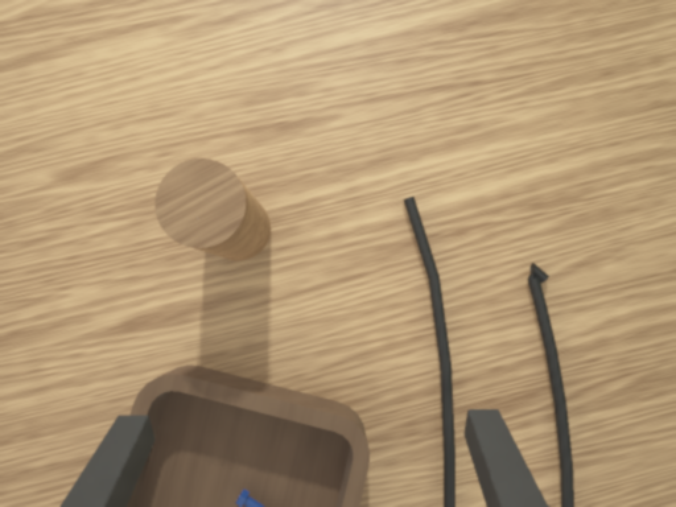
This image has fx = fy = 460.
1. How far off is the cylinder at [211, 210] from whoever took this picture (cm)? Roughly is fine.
15 cm
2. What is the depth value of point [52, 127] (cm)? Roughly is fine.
21 cm
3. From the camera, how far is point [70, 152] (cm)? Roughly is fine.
21 cm
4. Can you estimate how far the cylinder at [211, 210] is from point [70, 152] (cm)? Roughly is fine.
11 cm
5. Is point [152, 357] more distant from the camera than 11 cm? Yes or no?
Yes
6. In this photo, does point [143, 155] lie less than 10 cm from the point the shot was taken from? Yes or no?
No
